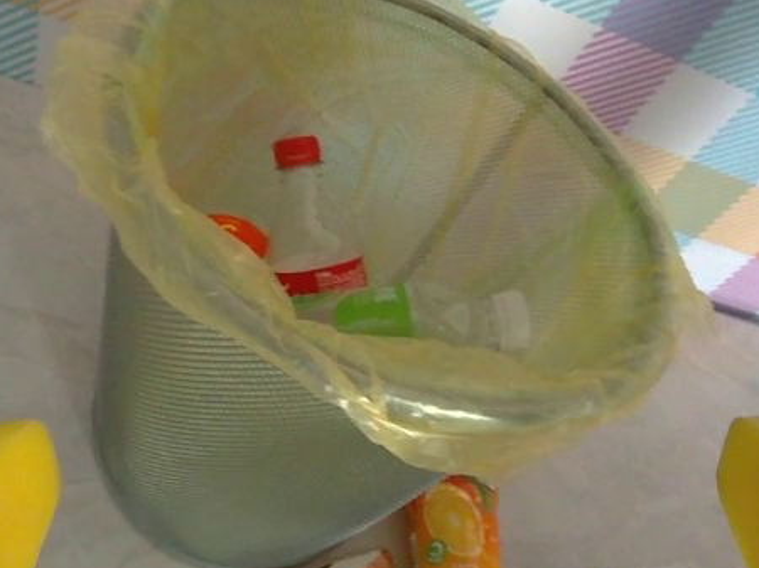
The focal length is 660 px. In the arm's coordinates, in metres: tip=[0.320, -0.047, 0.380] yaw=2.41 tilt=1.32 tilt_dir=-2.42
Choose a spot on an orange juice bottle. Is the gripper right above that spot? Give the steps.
Orange juice bottle: pixel (452, 518)
Where the gripper would land: below the image
Gap right in the image ≈ 0.184 m
Gap up in the image ≈ 0.135 m
Image right, in the arm's axes = (cos(yaw), sin(yaw)) = (cos(2.41), sin(2.41)) = (-0.744, 0.668)
Image up, in the arm's axes = (-sin(yaw), cos(yaw)) = (-0.668, -0.744)
Move = gap right × image right + gap up × image up = 0.184 × (-0.744, 0.668) + 0.135 × (-0.668, -0.744) = (-0.227, 0.022) m
New position = tip + move = (0.320, -0.047) + (-0.227, 0.022) = (0.093, -0.025) m
Distance to move = √((-0.227)² + 0.022²) = 0.228 m
Lined up (within 0.02 m)? 0.228 ≥ 0.02, so no
